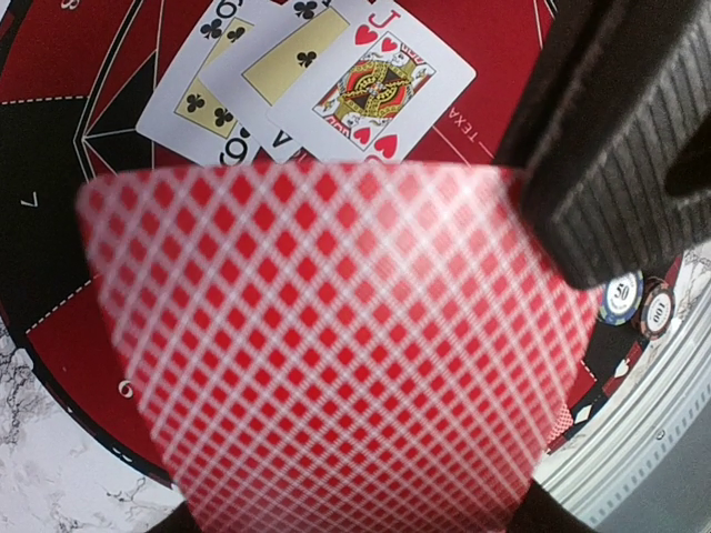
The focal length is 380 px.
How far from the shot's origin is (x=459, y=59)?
16.4 cm

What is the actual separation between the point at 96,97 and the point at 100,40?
3.3 centimetres

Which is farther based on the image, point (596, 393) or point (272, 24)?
point (596, 393)

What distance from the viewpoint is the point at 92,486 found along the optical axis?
18.5cm

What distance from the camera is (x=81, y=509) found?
0.19 m

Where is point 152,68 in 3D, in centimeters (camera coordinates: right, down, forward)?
(-10.3, -10.1, 14.6)

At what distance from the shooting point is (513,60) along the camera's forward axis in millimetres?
167

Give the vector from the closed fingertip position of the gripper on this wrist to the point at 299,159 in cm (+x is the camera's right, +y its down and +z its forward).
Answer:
(-3.0, -10.6, 7.2)

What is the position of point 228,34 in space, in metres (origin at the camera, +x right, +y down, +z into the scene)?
(-0.065, -0.115, 0.148)

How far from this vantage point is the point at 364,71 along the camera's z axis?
160mm

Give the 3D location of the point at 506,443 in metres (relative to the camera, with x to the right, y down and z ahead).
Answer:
(0.027, 0.032, 0.063)

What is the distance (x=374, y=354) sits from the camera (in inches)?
2.20

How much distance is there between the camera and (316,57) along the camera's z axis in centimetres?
15.6

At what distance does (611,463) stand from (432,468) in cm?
29.3

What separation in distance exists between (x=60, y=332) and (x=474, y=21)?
28.3 cm

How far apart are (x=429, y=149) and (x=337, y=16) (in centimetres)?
8.1

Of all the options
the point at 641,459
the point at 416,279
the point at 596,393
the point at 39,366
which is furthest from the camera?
the point at 641,459

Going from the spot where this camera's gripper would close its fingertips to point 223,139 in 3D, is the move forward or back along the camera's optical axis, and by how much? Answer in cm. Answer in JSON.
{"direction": "forward", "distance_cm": 6.5}

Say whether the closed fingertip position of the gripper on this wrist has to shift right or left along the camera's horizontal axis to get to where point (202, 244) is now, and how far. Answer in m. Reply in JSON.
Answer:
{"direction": "left", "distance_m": 0.023}

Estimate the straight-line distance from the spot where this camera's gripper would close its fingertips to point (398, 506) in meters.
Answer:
0.03

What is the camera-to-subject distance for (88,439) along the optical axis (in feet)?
0.58

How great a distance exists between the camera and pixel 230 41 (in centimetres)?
14.9

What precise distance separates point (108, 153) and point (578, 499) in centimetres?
40.9

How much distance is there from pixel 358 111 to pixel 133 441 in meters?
0.22

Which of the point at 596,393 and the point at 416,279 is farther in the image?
the point at 596,393

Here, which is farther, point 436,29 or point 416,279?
point 436,29

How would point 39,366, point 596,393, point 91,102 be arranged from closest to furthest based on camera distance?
1. point 91,102
2. point 39,366
3. point 596,393
